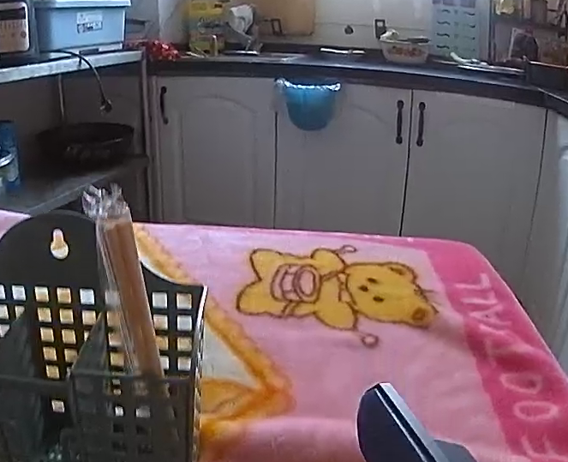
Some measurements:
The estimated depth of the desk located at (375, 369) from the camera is 43 cm.
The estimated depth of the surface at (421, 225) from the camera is 159 cm.
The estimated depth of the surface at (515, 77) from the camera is 150 cm.
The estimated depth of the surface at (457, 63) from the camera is 171 cm.
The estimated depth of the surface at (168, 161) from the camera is 174 cm.
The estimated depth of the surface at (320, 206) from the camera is 165 cm.
